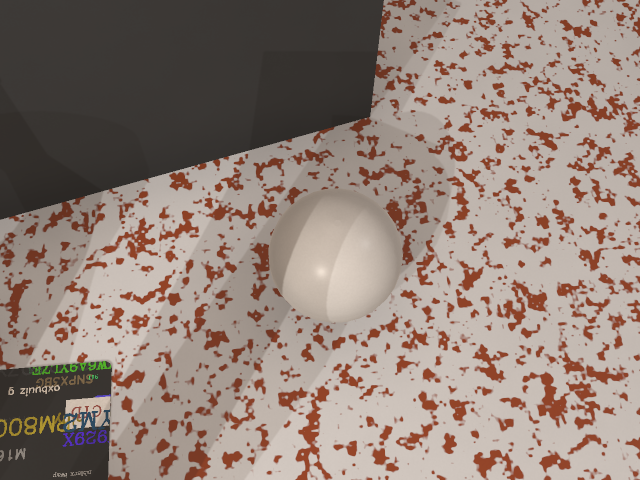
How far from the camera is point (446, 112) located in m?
0.396

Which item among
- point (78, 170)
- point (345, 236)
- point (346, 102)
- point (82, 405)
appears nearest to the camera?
point (345, 236)

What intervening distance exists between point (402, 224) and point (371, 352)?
0.066m

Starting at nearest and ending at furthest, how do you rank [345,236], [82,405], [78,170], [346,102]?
1. [345,236]
2. [82,405]
3. [78,170]
4. [346,102]

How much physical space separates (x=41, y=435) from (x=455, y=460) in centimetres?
17.1

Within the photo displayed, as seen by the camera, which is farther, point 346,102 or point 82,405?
point 346,102

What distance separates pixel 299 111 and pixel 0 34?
143 millimetres

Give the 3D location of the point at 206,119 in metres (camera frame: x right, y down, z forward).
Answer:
(-0.052, -0.055, 0.351)

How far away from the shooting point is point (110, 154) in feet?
1.145

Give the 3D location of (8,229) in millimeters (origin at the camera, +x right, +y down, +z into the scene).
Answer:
(-147, -5, 361)

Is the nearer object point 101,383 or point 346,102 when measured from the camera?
point 101,383

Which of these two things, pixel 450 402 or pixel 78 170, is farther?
pixel 78 170

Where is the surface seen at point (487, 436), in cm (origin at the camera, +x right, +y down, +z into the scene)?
(7.0, 8.2, 31.9)

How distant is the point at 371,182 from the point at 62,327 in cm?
15.9

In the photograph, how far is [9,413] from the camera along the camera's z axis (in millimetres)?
320

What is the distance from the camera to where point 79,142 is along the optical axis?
33.5cm

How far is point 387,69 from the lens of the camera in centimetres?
40.8

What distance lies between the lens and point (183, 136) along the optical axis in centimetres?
35.6

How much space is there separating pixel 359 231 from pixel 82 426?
5.55 inches

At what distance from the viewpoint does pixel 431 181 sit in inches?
14.81

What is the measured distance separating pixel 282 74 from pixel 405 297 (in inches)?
4.50

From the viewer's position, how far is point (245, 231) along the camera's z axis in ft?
1.188

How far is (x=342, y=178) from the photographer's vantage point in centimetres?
37.6
